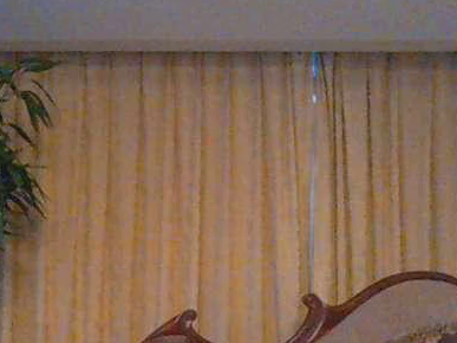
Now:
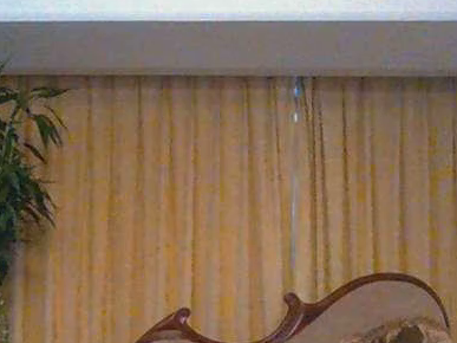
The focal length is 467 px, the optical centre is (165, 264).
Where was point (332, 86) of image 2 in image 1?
[355, 64]
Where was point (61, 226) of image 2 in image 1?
[53, 218]
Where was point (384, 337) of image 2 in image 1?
out of view
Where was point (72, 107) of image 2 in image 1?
[65, 85]
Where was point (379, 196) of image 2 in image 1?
[407, 186]
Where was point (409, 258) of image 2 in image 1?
[441, 256]
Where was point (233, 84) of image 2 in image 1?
[244, 61]
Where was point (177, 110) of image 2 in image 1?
[183, 90]
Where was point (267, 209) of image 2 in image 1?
[282, 201]
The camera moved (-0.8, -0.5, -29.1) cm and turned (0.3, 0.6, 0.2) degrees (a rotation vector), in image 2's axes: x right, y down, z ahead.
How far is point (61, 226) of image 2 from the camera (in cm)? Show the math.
Match in image 1: (53, 218)
Lens distortion: small
Corrected for the turn = (53, 218) rotated by (-0.3, -0.6, -0.2) degrees = (48, 221)
Parallax in x = 48 - 61 = -13 px
Pixels from centre = 48 - 165 = -117 px
Depth = (focal length × move right - pixels from centre × move ahead) / parallax = (467 × (-0.8) - (-117) × (-29.1)) / (-13) = (-373.6 - 3404.7) / (-13) = -3778.3 / (-13) = 290.6 cm
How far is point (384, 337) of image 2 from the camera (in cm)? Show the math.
Match in image 1: out of view, so can't triangulate
Depth by eye ≈ 212.2 cm
